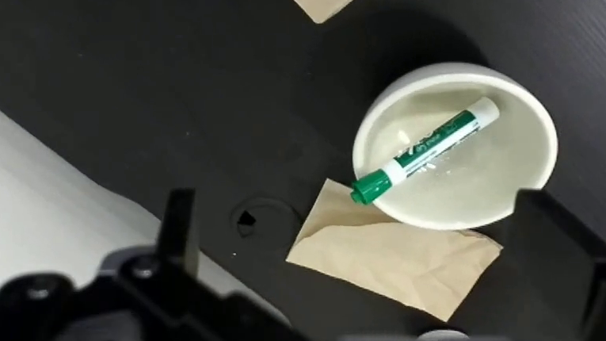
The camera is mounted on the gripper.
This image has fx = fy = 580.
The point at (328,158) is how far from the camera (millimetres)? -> About 488 mm
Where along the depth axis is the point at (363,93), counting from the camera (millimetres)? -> About 448 mm
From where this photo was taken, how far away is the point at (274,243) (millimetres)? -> About 550 mm
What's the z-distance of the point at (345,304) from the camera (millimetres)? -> About 593 mm
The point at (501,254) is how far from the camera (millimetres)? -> About 534 mm
